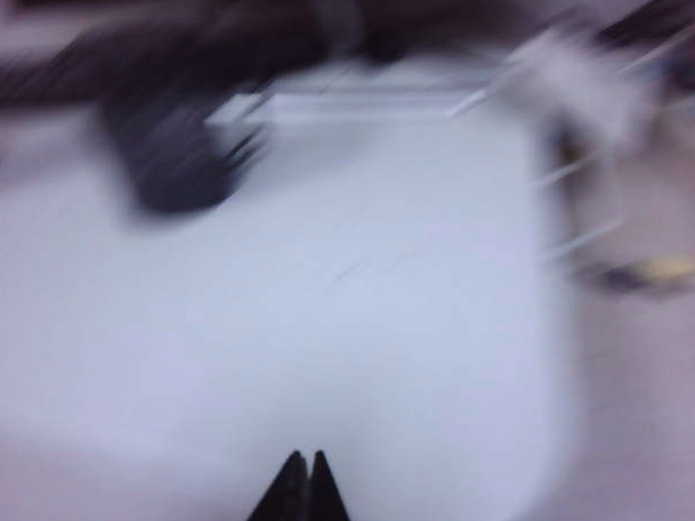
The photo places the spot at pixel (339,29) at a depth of 49.4 cm.
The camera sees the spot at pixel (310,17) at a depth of 51.8 cm.
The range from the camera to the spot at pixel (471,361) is 20.9 cm.
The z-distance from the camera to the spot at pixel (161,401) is 21.5 cm.
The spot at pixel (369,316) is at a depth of 23.7 cm.
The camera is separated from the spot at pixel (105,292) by 27.8 cm.
